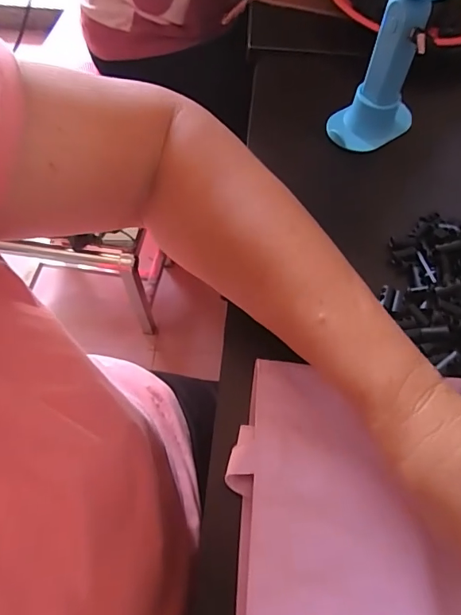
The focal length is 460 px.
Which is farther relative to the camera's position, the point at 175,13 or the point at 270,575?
the point at 175,13

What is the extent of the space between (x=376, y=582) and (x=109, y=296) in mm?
976

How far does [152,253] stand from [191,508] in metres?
0.849

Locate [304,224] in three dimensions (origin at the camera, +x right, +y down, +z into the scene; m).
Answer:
(0.042, -0.048, 0.254)

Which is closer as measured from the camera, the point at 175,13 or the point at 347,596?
the point at 347,596

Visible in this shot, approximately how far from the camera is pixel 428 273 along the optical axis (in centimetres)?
32.4

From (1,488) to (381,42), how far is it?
1.251ft

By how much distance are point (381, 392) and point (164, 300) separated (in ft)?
3.273

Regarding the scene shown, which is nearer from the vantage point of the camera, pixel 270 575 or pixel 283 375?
pixel 270 575

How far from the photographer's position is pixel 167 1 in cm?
68.9

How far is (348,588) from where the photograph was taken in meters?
0.234

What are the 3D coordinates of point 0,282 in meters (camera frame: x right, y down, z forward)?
(-0.121, -0.015, 0.248)

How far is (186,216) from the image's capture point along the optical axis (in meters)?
0.269

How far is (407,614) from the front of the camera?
0.750ft

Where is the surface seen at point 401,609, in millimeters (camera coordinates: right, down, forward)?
(85, 147, 229)

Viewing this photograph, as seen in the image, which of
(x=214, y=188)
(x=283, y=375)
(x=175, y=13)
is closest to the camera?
(x=214, y=188)

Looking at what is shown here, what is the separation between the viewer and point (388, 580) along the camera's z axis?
23.5 centimetres

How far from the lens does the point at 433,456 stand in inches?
7.70

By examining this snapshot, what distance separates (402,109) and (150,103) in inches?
10.19

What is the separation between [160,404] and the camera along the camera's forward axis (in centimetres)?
46.9

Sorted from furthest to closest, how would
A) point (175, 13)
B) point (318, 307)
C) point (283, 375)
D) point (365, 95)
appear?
point (175, 13) > point (365, 95) > point (283, 375) > point (318, 307)

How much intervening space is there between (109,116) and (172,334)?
0.923m

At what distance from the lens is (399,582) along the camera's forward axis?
234 millimetres
